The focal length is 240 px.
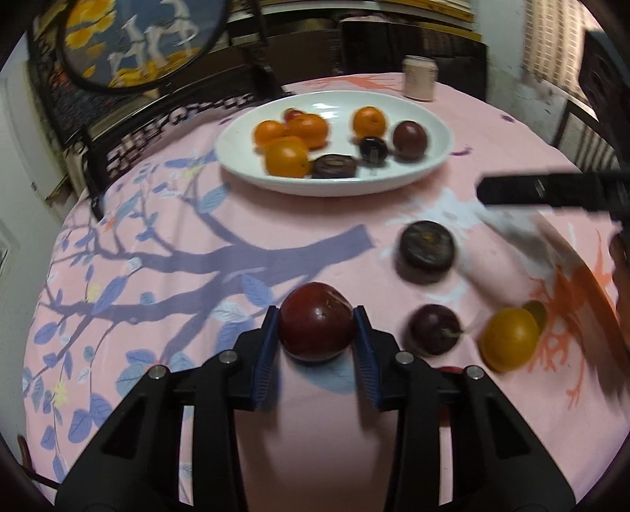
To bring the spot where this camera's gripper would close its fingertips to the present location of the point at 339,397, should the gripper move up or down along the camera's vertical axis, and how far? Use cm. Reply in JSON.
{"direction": "down", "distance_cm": 4.1}

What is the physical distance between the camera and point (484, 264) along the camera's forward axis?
14.4 centimetres

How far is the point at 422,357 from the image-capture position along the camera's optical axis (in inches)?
4.48

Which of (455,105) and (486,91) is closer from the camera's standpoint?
(455,105)

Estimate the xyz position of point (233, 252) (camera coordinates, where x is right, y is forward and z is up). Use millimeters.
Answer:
(-60, 171, -2)

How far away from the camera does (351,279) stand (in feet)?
0.493

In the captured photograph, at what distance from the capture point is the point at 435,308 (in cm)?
11.1

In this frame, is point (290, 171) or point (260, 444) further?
point (290, 171)

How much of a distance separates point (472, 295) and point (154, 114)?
0.465 metres

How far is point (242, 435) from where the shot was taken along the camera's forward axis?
95 mm

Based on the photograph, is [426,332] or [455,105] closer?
[426,332]

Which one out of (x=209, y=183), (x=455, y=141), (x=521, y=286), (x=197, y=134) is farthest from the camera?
(x=197, y=134)

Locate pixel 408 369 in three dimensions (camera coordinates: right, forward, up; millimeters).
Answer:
(31, 69, -39)

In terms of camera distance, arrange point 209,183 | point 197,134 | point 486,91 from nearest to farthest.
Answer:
point 209,183, point 197,134, point 486,91

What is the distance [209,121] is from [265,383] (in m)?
0.455

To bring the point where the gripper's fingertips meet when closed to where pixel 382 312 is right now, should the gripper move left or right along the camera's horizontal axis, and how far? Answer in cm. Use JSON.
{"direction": "right", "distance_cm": 3.9}

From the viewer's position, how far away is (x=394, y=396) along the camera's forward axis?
0.205 feet

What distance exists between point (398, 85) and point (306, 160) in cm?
46.2

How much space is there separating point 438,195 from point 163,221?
26.1 cm

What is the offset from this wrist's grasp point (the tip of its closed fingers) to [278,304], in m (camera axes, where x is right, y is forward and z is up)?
(-0.022, 0.013, 0.002)

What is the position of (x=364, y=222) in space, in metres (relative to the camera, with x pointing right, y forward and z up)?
(0.037, 0.178, 0.020)

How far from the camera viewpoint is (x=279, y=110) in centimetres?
30.0

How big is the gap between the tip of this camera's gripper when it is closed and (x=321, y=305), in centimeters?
3.1

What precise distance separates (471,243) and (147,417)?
0.208 m

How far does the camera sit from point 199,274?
0.161m

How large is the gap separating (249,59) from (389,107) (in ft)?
0.903

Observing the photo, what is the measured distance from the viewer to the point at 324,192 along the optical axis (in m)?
0.168
